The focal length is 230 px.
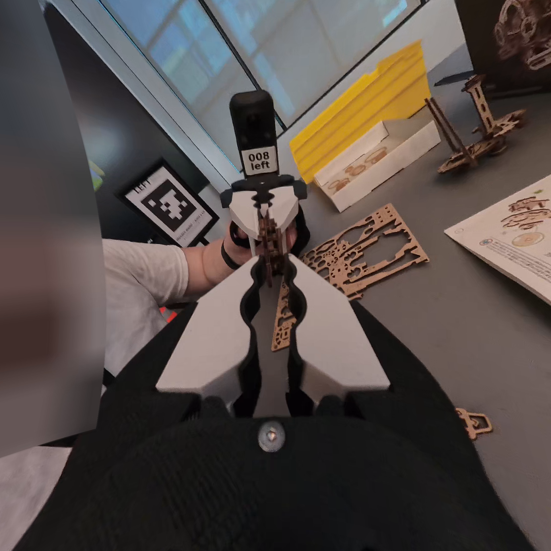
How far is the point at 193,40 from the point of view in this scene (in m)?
2.218

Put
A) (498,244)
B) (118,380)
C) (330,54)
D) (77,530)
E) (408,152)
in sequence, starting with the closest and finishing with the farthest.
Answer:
(77,530)
(118,380)
(498,244)
(408,152)
(330,54)

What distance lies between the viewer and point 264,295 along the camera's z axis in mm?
374

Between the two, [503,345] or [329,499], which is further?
[503,345]

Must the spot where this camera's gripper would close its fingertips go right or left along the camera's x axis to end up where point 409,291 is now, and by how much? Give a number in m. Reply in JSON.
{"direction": "right", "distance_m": 0.120}

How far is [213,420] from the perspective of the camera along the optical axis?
5.3 centimetres

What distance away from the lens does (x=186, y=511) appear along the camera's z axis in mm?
40

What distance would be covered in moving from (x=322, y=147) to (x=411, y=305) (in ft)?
1.402

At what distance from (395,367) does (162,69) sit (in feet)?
10.860

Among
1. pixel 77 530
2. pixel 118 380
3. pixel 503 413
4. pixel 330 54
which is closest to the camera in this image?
pixel 77 530

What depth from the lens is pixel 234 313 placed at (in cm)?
8.9

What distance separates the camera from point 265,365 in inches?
10.26

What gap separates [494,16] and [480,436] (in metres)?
0.412

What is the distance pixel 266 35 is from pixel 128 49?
1.313 meters

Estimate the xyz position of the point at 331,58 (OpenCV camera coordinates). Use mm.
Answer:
(556, -2153, 2293)

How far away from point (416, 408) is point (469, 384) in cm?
11.3

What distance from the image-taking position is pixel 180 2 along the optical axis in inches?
82.05

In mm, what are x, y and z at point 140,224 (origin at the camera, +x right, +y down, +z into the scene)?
(-949, -359, 1622)

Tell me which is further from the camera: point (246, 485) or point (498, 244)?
point (498, 244)

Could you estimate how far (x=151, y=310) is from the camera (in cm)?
35.7

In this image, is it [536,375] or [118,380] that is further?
[536,375]

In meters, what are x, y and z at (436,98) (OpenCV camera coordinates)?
(0.317, -0.349, 0.454)

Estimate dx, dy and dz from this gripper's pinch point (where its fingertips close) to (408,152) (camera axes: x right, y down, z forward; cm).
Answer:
(19.7, -16.8, 18.7)

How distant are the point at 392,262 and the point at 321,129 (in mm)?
374

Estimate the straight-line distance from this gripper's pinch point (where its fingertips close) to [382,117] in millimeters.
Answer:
494

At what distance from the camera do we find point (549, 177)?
189 millimetres

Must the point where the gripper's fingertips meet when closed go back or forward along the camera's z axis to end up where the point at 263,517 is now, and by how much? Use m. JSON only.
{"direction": "back", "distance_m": 0.113}
